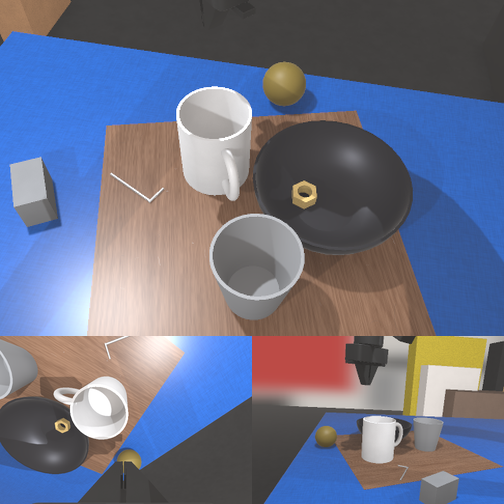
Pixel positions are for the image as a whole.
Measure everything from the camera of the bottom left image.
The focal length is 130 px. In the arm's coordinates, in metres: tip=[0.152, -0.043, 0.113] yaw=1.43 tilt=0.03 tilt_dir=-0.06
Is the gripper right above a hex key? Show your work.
Hex key: pixel (112, 342)
Where the gripper would land: (123, 408)
Gap right in the picture: about -0.019 m
Gap up in the picture: about 0.111 m
Picture right, in the arm's axes = (cos(yaw), sin(yaw)) = (cos(1.43), sin(1.43)) = (0.140, 0.990)
Picture up, in the arm's axes = (-sin(yaw), cos(yaw)) = (-0.990, 0.140)
Move = gap right * picture right + gap up * picture up = -0.019 * (0.140, 0.990) + 0.111 * (-0.990, 0.140) = (-0.113, -0.003) m
Target = tip + move = (0.152, -0.043) + (-0.113, -0.003) = (0.039, -0.046) m
Length of the move = sqrt((-0.113)^2 + (-0.003)^2) = 0.113 m
Lined up (within 0.02 m)? 0.113 >= 0.02, so no
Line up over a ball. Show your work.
Ball: pixel (130, 457)
Where the gripper would land: (123, 408)
Gap right in the picture: about 0.013 m
Gap up in the picture: about -0.093 m
Picture right, in the arm's axes = (cos(yaw), sin(yaw)) = (cos(1.43), sin(1.43)) = (0.140, 0.990)
Picture up, in the arm's axes = (-sin(yaw), cos(yaw)) = (-0.990, 0.140)
Move = gap right * picture right + gap up * picture up = 0.013 * (0.140, 0.990) + (-0.093) * (-0.990, 0.140) = (0.094, 0.000) m
Target = tip + move = (0.152, -0.043) + (0.094, 0.000) = (0.246, -0.043) m
Length of the move = sqrt(0.094^2 + 0.000^2) = 0.094 m
Lined up to begin with (within 0.02 m)? 0.094 >= 0.02, so no
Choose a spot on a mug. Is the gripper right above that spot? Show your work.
Mug: pixel (97, 407)
Where the gripper would land: (123, 408)
Gap right in the picture: about -0.054 m
Gap up in the picture: about 0.003 m
Picture right, in the arm's axes = (cos(yaw), sin(yaw)) = (cos(1.43), sin(1.43)) = (0.140, 0.990)
Picture up, in the arm's axes = (-sin(yaw), cos(yaw)) = (-0.990, 0.140)
Move = gap right * picture right + gap up * picture up = -0.054 * (0.140, 0.990) + 0.003 * (-0.990, 0.140) = (-0.011, -0.053) m
Target = tip + move = (0.152, -0.043) + (-0.011, -0.053) = (0.141, -0.096) m
Length of the move = sqrt((-0.011)^2 + (-0.053)^2) = 0.054 m
Lined up (within 0.02 m)? 0.054 >= 0.02, so no
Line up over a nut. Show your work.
Nut: pixel (61, 428)
Where the gripper would land: (123, 408)
Gap right in the picture: about -0.134 m
Gap up in the picture: about -0.039 m
Picture right, in the arm's axes = (cos(yaw), sin(yaw)) = (cos(1.43), sin(1.43)) = (0.140, 0.990)
Picture up, in the arm's axes = (-sin(yaw), cos(yaw)) = (-0.990, 0.140)
Move = gap right * picture right + gap up * picture up = -0.134 * (0.140, 0.990) + (-0.039) * (-0.990, 0.140) = (0.020, -0.138) m
Target = tip + move = (0.152, -0.043) + (0.020, -0.138) = (0.172, -0.181) m
Length of the move = sqrt(0.020^2 + (-0.138)^2) = 0.139 m
Lined up to begin with (within 0.02 m)? 0.139 >= 0.02, so no
